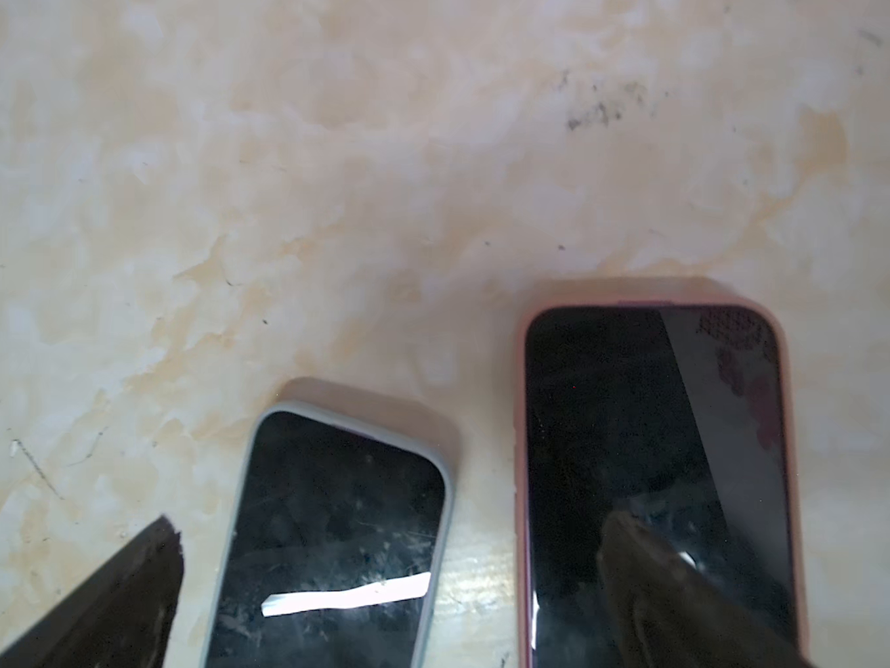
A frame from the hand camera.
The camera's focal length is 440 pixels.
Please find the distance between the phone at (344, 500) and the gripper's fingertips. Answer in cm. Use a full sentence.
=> The phone at (344, 500) is located 6.1 cm from the end effector's fingertips.
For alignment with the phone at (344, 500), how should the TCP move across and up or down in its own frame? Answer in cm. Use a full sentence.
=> In gripper coordinates, pointing the fingers straight at the phone at (344, 500) calls for a shift of 1.4 cm to the left and 4.1 cm down.
